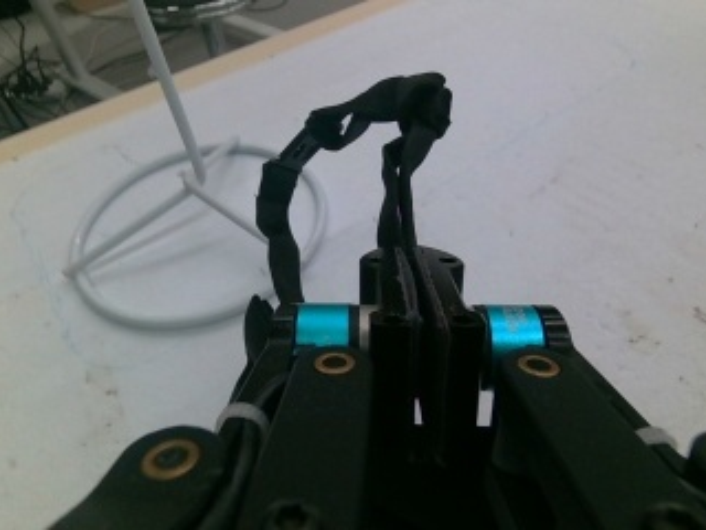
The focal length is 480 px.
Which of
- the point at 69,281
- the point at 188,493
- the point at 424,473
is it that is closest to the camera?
the point at 188,493

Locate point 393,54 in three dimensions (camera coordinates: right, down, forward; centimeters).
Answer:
(3.2, -16.6, 37.7)

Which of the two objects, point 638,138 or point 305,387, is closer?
point 305,387

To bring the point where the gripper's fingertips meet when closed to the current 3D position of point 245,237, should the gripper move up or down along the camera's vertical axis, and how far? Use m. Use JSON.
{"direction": "up", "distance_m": 0.022}

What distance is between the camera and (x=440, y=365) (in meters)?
0.082

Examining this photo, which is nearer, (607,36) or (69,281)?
(69,281)

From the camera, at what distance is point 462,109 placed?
31.9 cm

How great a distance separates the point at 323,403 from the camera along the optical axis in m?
0.063

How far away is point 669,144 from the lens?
0.281 meters

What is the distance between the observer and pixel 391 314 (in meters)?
0.086

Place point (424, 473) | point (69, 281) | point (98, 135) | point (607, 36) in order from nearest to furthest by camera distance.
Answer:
point (424, 473) → point (69, 281) → point (98, 135) → point (607, 36)

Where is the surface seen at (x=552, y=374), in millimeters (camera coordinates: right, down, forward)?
(29, 16, 69)

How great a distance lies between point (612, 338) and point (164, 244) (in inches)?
8.81

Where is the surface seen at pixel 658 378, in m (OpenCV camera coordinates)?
(0.122, 0.045, 0.188)

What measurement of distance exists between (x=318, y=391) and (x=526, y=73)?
1.127 feet

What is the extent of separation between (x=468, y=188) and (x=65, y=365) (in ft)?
0.720

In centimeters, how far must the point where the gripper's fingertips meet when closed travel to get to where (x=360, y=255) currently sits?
13.1

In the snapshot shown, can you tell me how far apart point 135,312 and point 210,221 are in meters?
0.065

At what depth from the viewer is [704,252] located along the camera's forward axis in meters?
0.227

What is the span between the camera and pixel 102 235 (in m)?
0.268

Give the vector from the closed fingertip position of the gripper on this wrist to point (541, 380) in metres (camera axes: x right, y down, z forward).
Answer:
(0.016, 0.009, -0.046)

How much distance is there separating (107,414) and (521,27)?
401 millimetres

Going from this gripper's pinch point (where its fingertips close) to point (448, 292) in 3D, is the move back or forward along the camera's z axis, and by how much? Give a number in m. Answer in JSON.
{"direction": "back", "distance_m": 0.020}

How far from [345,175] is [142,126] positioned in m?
0.158

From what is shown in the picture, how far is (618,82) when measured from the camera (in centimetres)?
32.7

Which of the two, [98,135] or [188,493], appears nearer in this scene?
[188,493]

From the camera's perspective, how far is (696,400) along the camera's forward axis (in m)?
0.181
